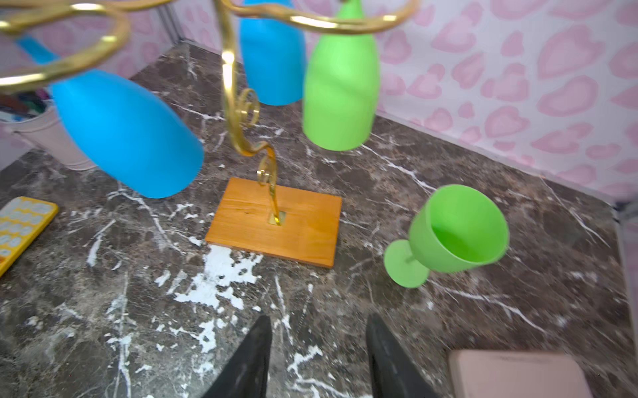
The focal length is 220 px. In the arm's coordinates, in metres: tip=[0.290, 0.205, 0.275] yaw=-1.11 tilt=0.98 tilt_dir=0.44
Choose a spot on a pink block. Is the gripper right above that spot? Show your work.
Pink block: pixel (517, 374)
Spot straight below the gripper: (311, 333)
Error right in the image ≈ 0.267 m
Error up in the image ≈ -0.047 m
Image right, in the arm's axes = (cos(yaw), sin(yaw)) = (cos(-1.11), sin(-1.11)) = (0.445, -0.896)
Image up, in the arm's axes = (-sin(yaw), cos(yaw)) = (0.896, 0.445)
Move = error right * image right + error up * image up = 0.267 * (0.445, -0.896) + (-0.047) * (0.896, 0.445) = (0.077, -0.260) m
Target = tip + move = (0.290, 0.205) + (0.077, -0.260) = (0.367, -0.055) m
Length of the move = sqrt(0.077^2 + (-0.260)^2) = 0.271 m
Lined up (within 0.02 m)? 0.271 >= 0.02, so no
